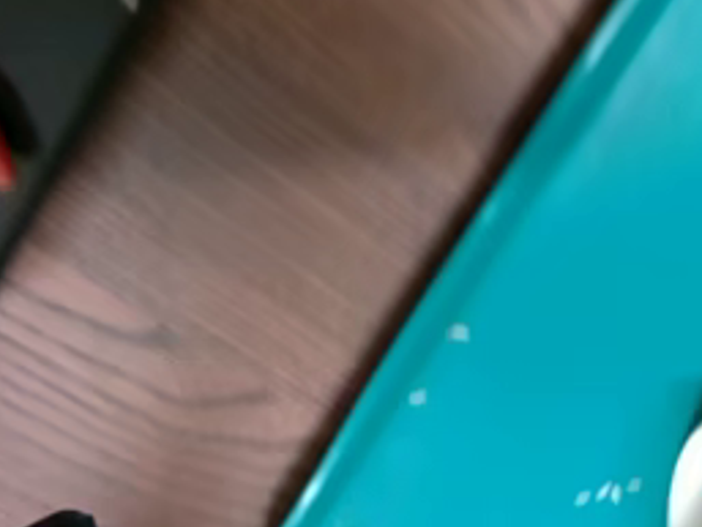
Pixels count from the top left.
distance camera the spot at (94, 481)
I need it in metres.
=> 0.322 metres
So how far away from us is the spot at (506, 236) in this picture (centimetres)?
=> 27.4 centimetres
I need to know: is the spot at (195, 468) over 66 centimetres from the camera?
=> no
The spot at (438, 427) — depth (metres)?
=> 0.304 metres
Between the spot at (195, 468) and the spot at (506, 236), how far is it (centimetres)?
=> 13.4 centimetres
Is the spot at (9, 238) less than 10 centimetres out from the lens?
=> no
